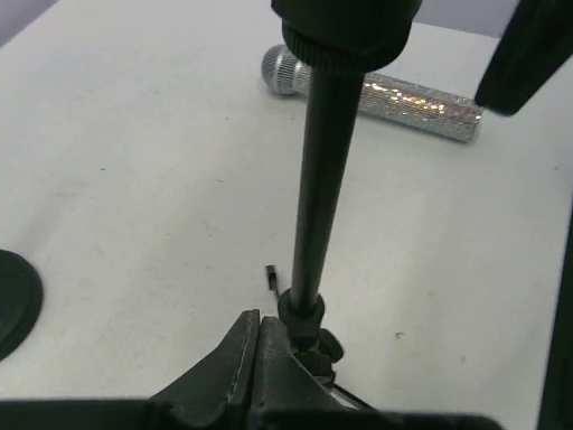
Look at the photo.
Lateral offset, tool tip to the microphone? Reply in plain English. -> 0.129 metres right, roughly.
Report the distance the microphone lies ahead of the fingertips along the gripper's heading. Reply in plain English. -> 0.326 metres along the approach axis.
